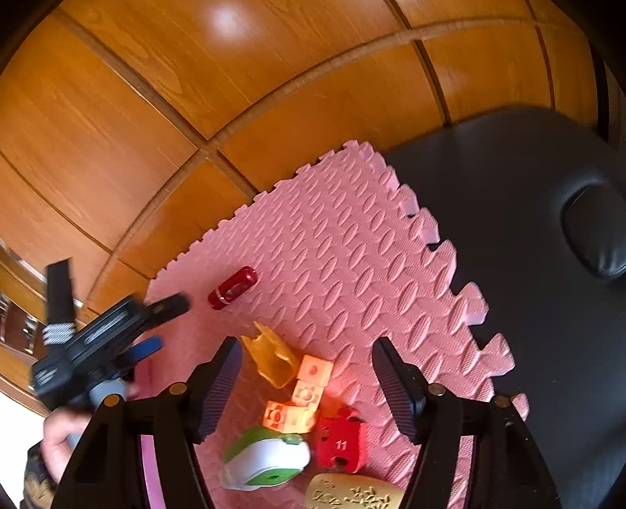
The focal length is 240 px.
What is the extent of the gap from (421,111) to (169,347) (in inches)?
22.61

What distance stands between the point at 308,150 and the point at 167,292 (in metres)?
0.382

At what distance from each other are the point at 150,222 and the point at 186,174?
0.144 metres

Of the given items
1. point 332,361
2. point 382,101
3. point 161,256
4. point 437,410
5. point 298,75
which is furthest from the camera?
point 161,256

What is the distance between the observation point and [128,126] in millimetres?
281

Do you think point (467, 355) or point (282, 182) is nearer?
point (467, 355)

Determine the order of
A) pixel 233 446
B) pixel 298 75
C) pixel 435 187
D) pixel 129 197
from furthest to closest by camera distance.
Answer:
pixel 129 197 > pixel 298 75 > pixel 435 187 > pixel 233 446

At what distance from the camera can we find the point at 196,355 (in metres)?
0.273

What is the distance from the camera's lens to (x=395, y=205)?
0.245 metres

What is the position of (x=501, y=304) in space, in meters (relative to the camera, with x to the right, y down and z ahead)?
(0.140, 0.033, 0.137)

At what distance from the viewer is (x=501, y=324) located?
0.426ft

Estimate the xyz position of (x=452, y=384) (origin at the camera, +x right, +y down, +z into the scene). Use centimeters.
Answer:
(9.4, 8.3, 12.6)

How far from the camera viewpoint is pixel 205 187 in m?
0.403

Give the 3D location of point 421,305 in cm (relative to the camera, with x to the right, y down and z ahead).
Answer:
(8.4, 3.8, 17.2)

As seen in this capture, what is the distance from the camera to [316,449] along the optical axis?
14.1cm

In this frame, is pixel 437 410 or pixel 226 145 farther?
pixel 226 145

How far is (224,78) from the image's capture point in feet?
0.907

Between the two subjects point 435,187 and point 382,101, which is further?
point 382,101

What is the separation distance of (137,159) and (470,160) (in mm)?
517

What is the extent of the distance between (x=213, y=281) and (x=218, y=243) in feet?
0.294

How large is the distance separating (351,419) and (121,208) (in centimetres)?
53.6

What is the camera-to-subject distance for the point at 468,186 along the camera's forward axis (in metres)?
0.219

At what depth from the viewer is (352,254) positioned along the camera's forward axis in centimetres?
23.9
